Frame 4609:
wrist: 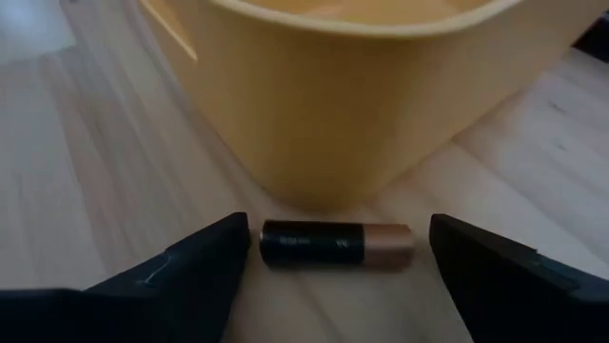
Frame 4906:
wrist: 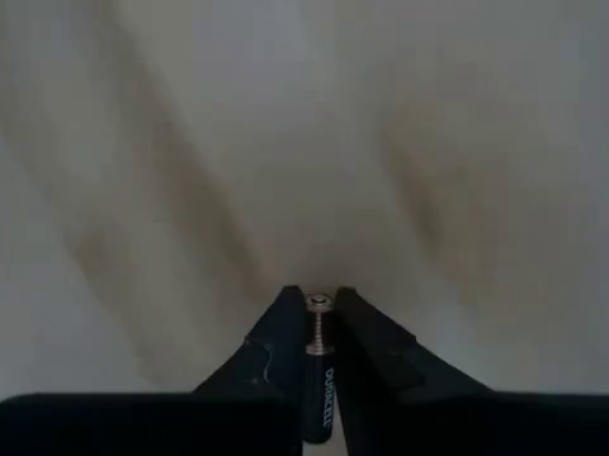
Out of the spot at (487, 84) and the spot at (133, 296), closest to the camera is the spot at (487, 84).
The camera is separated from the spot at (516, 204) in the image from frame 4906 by 10.1 cm.
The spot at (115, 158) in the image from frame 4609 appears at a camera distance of 12.9 cm.
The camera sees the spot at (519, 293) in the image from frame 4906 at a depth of 10.7 cm.
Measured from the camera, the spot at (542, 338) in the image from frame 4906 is 10.9 cm away.
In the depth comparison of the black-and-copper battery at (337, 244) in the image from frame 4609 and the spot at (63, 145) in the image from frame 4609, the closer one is the black-and-copper battery at (337, 244) in the image from frame 4609.
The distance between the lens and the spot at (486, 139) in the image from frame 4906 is 9.9 cm.
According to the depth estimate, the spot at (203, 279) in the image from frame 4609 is 7.2 cm from the camera.
